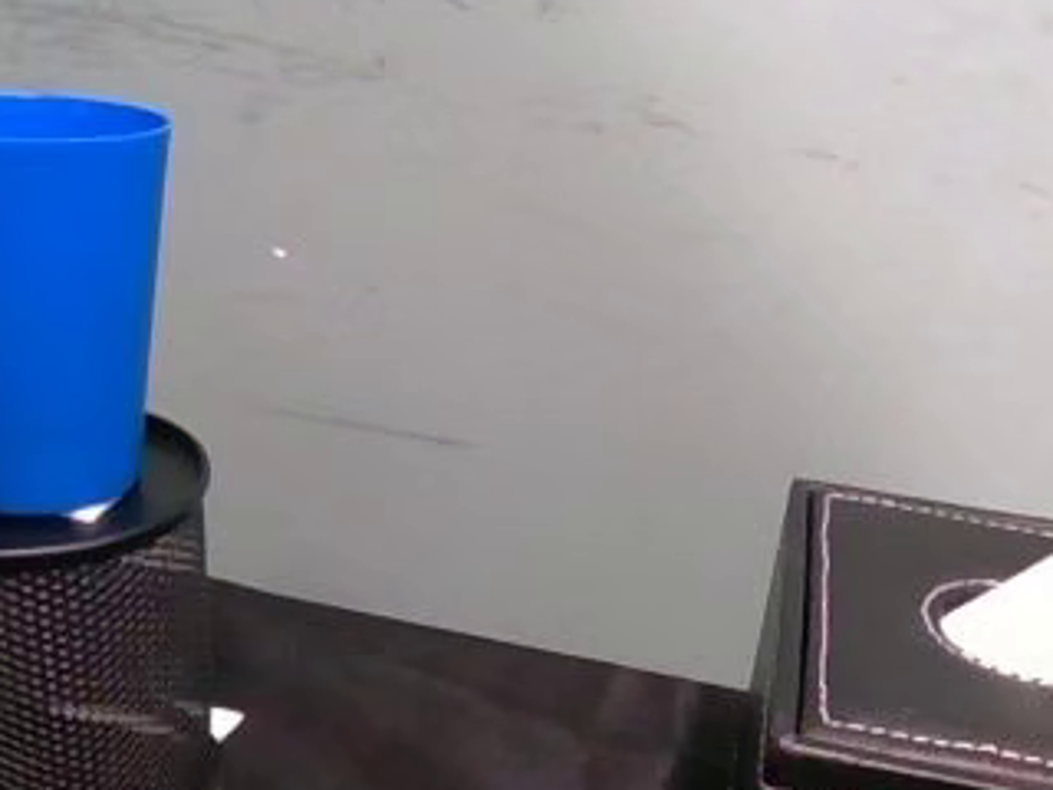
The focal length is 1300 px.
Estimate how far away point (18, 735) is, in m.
0.29
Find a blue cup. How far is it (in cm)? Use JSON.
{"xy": [18, 202], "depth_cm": 24.5}
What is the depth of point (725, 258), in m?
0.62
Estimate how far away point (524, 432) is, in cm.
69.1
